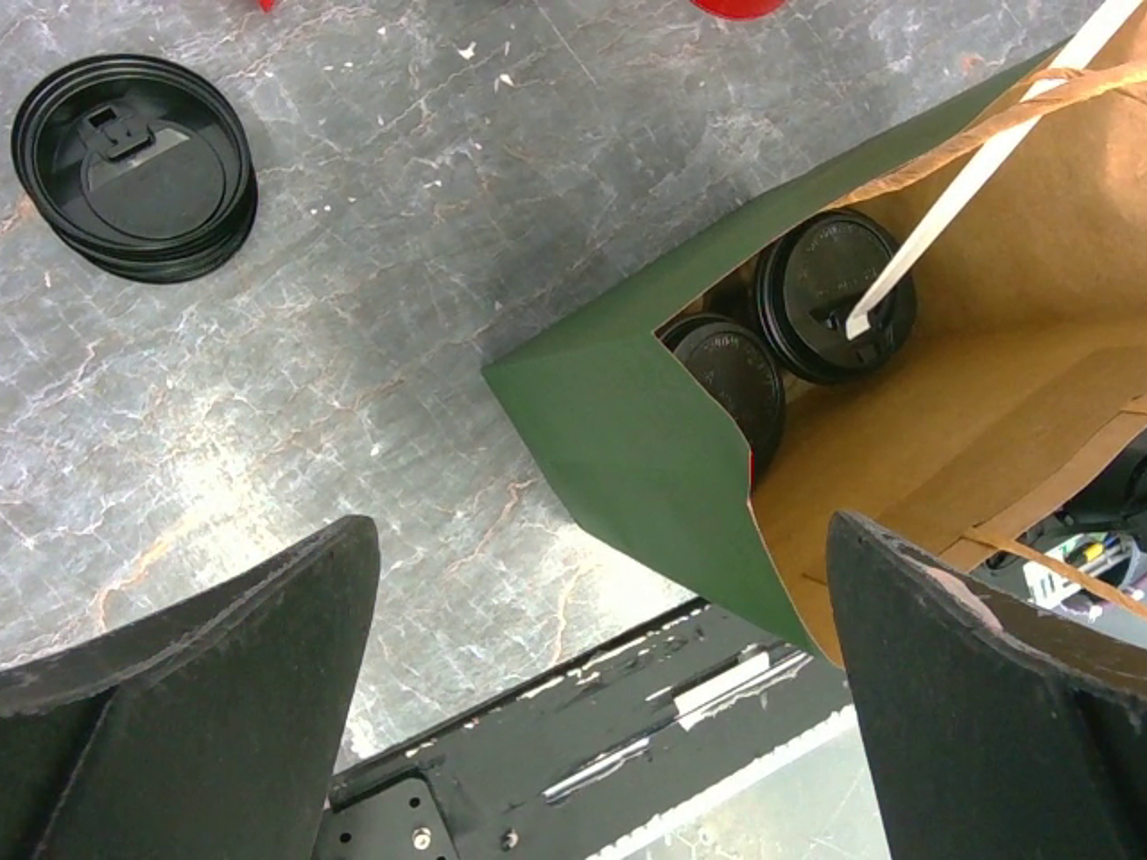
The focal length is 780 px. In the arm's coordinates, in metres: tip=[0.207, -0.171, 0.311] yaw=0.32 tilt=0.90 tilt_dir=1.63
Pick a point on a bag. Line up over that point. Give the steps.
Bag: at (1101, 273)
Where the gripper would land: (435, 455)
Offset right in the image ≈ 0.239 m
Offset up in the image ≈ 0.077 m
Image right, in the arm's axes = (cos(yaw), sin(yaw)) = (cos(0.32), sin(0.32)) = (0.949, 0.315)
Image up, in the arm's axes = (-sin(yaw), cos(yaw)) = (-0.315, 0.949)
Move = offset right * image right + offset up * image up = 0.239 * (0.949, 0.315) + 0.077 * (-0.315, 0.949) = (0.203, 0.148) m
Target = tip + move = (0.207, -0.171) + (0.203, 0.148) = (0.410, -0.023) m
Distance to move = sqrt(0.203^2 + 0.148^2) = 0.251 m
Already lined up (within 0.02 m)? 0.251 >= 0.02, so no
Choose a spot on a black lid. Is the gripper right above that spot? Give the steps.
Black lid: at (129, 144)
Where the gripper would land: (435, 455)
Offset right in the image ≈ -0.139 m
Offset up in the image ≈ 0.145 m
Image right, in the arm's axes = (cos(yaw), sin(yaw)) = (cos(0.32), sin(0.32)) = (0.949, 0.315)
Image up, in the arm's axes = (-sin(yaw), cos(yaw)) = (-0.315, 0.949)
Move = offset right * image right + offset up * image up = -0.139 * (0.949, 0.315) + 0.145 * (-0.315, 0.949) = (-0.178, 0.094) m
Target = tip + move = (0.207, -0.171) + (-0.178, 0.094) = (0.029, -0.077) m
Distance to move = sqrt((-0.178)^2 + 0.094^2) = 0.201 m
Lined up (within 0.02 m)? 0.201 >= 0.02, so no
